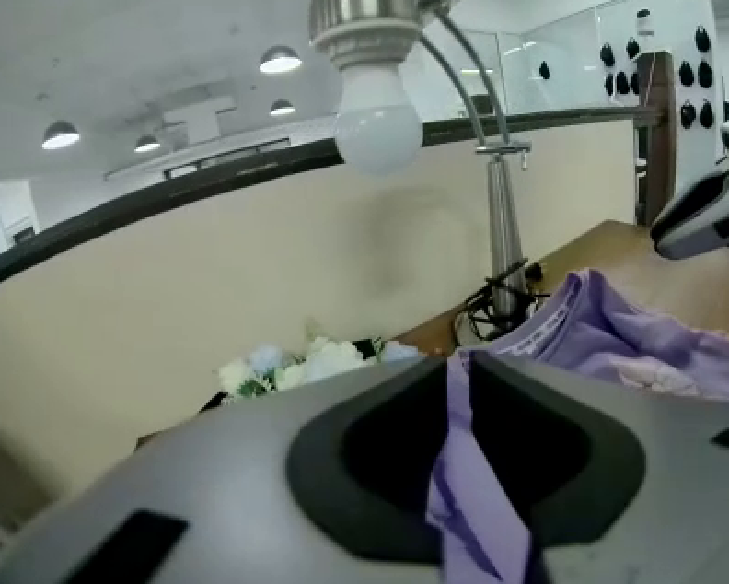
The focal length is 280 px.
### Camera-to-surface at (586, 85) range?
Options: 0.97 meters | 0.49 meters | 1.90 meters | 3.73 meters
1.90 meters

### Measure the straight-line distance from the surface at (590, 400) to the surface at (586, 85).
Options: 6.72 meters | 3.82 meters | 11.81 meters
3.82 meters

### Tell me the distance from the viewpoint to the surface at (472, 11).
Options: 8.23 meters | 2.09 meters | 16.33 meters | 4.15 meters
2.09 meters

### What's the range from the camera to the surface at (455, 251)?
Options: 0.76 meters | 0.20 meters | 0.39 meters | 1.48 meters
0.39 meters

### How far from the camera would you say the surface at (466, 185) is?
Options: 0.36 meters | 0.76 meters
0.36 meters

